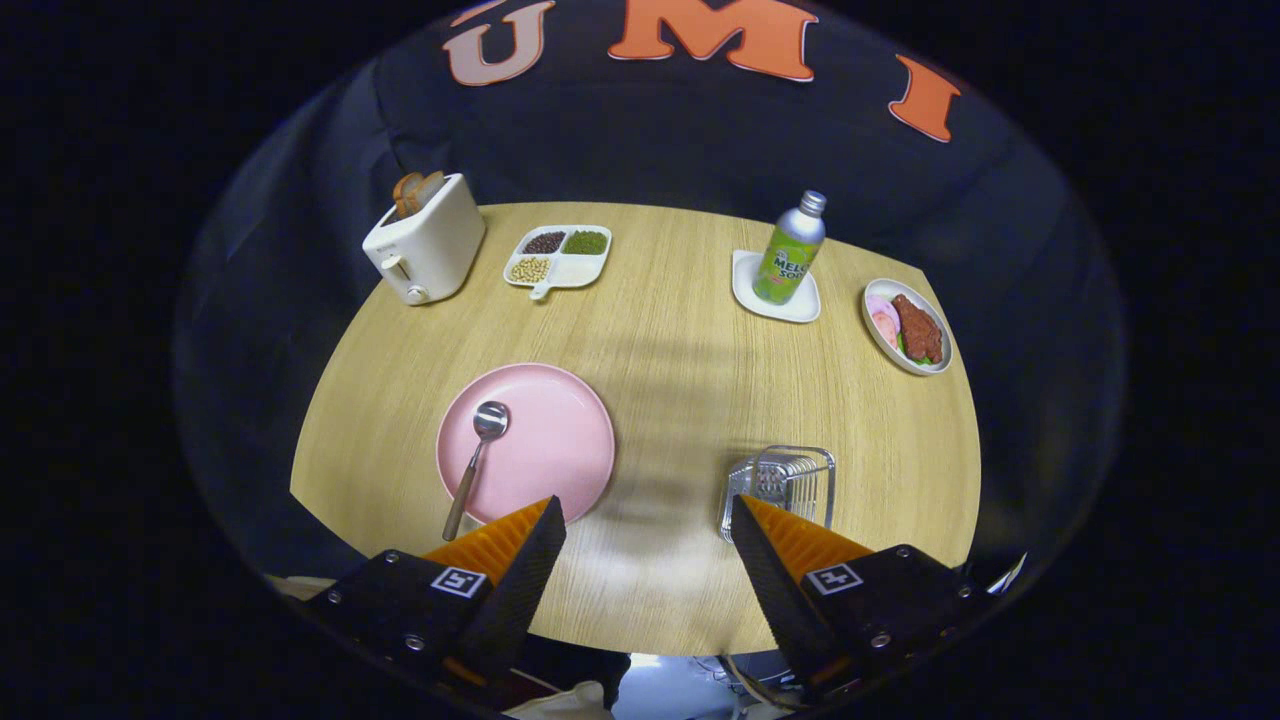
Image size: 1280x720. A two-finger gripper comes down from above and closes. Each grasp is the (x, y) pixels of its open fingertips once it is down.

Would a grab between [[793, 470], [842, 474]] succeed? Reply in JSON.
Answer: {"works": true}

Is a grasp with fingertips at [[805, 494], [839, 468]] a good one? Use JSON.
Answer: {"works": true}

